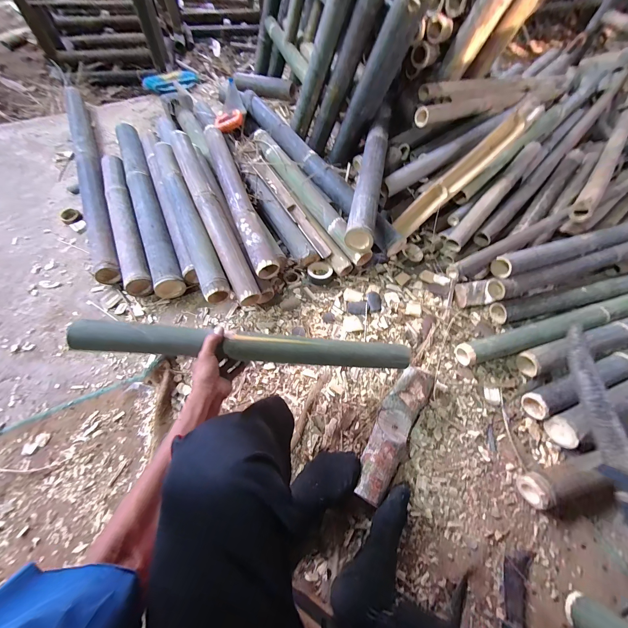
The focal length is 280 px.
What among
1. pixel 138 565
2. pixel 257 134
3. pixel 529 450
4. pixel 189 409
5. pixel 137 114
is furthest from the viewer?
pixel 137 114

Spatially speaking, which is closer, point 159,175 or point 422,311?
point 422,311

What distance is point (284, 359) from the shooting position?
24.04 inches

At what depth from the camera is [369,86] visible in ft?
2.963

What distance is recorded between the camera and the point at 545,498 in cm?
57.6

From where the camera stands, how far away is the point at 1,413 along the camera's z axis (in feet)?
2.086

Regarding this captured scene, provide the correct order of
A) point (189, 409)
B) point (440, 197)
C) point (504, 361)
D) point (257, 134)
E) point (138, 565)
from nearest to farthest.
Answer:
point (138, 565) → point (189, 409) → point (504, 361) → point (440, 197) → point (257, 134)

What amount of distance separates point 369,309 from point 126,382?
670mm

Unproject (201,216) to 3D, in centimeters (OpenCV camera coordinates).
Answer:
(-32.5, -28.3, 80.8)

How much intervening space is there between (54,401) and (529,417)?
1.165 metres

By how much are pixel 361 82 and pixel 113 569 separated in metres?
1.264

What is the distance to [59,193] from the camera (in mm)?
979

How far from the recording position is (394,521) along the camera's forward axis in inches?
21.16

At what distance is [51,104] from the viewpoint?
1.531m

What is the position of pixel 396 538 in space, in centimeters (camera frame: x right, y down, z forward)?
(15.8, 43.0, 53.4)

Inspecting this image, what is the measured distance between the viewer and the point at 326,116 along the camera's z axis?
3.408ft

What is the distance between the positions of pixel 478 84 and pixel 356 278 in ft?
3.127

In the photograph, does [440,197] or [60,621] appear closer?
[60,621]

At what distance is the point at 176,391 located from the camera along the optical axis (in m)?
0.687

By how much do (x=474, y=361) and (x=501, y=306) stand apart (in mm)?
204

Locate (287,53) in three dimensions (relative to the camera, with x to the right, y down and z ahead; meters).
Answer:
(-0.104, -1.038, 1.112)

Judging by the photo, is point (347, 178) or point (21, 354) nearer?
point (21, 354)

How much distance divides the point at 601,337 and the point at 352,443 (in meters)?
0.724
